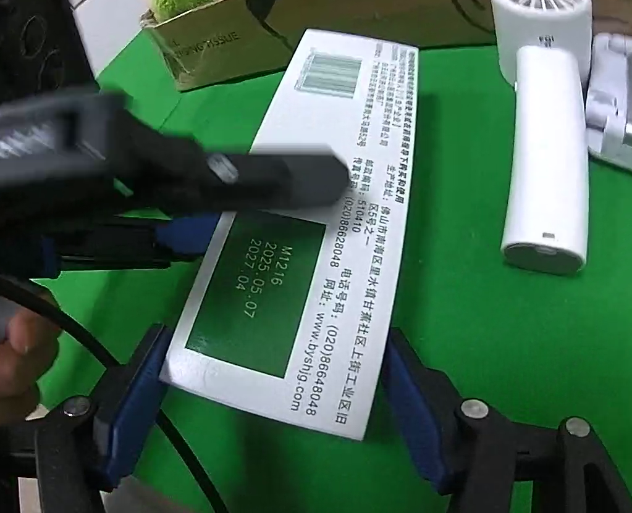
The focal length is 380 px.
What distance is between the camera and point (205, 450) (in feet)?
0.51

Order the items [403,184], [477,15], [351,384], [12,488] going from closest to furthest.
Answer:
[12,488] → [351,384] → [403,184] → [477,15]

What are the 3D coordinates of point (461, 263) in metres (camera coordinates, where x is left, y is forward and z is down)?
(-0.063, 0.156, 0.004)

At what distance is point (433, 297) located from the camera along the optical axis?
0.15 metres

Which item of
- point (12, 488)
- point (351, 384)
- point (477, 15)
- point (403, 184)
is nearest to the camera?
point (12, 488)

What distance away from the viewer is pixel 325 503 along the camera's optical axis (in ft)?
0.41

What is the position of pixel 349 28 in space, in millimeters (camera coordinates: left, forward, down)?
(-28, 239, -162)

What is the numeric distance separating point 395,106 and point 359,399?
12.3 cm

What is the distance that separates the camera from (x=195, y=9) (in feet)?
0.81

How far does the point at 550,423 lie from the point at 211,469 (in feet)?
0.46

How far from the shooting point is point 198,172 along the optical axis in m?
0.10

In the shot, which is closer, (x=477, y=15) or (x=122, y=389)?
(x=122, y=389)

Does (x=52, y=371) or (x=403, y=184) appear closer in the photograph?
(x=403, y=184)

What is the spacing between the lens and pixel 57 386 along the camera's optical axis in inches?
8.23

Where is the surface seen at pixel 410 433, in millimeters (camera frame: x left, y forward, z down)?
(-26, 91, 46)

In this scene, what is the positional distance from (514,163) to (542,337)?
0.07 metres

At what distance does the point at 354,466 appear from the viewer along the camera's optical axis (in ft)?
0.43

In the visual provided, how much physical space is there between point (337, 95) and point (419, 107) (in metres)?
0.08

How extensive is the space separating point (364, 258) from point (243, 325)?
0.150 feet

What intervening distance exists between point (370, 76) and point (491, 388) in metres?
0.15

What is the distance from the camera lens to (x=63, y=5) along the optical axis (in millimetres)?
103

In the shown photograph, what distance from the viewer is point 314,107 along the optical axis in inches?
6.23

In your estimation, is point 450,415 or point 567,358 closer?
point 450,415
